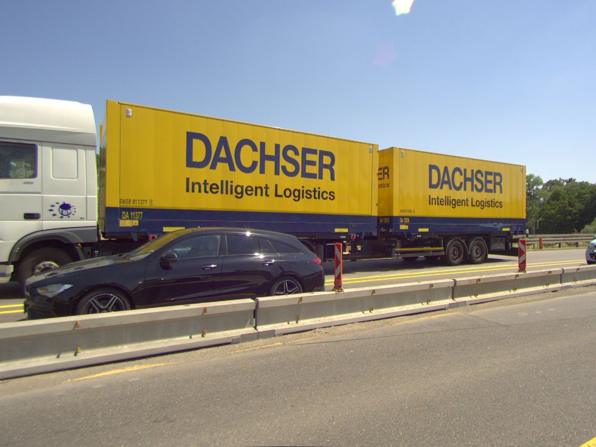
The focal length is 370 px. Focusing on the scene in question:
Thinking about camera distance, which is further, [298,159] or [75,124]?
[298,159]

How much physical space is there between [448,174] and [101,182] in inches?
449

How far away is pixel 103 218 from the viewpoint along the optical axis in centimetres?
772

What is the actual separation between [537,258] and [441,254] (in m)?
3.87

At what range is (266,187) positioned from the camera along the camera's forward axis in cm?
969

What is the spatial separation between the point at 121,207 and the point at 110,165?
34.6 inches

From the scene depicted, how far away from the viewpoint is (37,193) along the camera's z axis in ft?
23.4

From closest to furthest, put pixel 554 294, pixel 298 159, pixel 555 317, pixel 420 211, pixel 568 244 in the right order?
pixel 555 317
pixel 554 294
pixel 298 159
pixel 420 211
pixel 568 244

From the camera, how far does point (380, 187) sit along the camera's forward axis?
11.9 meters

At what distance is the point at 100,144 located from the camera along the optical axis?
7702mm

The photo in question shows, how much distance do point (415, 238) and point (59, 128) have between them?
36.8 ft

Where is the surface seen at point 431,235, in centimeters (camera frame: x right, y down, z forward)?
(509, 45, 1414)

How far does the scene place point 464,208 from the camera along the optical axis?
46.4 ft

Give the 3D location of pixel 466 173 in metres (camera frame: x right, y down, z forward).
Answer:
(6.42, -1.82, 14.17)

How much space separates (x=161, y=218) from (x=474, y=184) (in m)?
11.8

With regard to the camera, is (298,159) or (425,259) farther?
(425,259)

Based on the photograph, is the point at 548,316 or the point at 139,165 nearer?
the point at 548,316

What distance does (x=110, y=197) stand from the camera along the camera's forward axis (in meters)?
7.76

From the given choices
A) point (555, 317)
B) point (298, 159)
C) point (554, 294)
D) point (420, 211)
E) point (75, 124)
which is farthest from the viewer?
point (420, 211)

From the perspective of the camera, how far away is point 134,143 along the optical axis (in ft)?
26.3

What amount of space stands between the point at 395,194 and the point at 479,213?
4.15 m

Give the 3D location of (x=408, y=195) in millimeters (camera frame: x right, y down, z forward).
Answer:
(3744, -936, 12597)

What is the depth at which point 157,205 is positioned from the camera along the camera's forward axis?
8263mm
